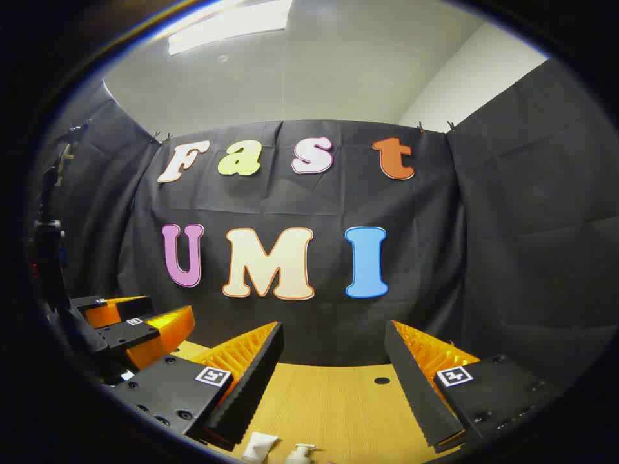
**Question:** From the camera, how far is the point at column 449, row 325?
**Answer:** 61.9cm

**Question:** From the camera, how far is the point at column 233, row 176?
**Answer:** 87.4cm

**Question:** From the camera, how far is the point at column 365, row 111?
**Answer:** 191.4cm

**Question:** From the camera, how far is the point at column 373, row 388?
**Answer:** 45.5cm

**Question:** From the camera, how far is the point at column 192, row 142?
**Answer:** 97.5cm

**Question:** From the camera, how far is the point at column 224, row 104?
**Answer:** 175.9cm

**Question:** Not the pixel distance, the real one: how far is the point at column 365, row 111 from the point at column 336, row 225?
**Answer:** 197.6cm

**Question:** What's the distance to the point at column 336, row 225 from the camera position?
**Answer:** 78.6cm

